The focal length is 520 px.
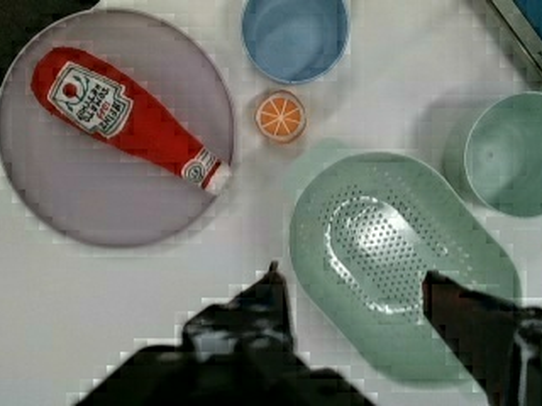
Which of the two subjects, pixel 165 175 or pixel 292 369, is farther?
pixel 165 175

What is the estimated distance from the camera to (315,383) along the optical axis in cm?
8.8

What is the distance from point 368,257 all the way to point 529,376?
432mm

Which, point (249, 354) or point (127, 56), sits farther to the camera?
point (127, 56)

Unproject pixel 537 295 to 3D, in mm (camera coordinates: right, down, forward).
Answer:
(293, 102, 587)

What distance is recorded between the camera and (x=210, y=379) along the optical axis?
10.6 centimetres

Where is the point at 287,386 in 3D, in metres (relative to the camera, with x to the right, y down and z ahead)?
(0.003, 0.030, 0.087)

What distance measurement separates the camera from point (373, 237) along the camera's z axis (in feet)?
1.809

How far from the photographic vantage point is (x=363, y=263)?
55.2 cm

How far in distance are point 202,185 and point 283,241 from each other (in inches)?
4.44

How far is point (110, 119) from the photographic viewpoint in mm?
499

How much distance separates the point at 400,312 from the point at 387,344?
39mm

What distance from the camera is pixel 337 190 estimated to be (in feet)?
1.779

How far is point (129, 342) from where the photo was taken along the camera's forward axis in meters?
0.566

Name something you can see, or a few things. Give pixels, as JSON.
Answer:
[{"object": "smooth green cup", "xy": [527, 153]}]

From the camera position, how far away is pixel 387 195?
54.7cm

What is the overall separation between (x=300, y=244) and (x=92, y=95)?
9.78 inches

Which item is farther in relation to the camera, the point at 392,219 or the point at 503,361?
the point at 392,219
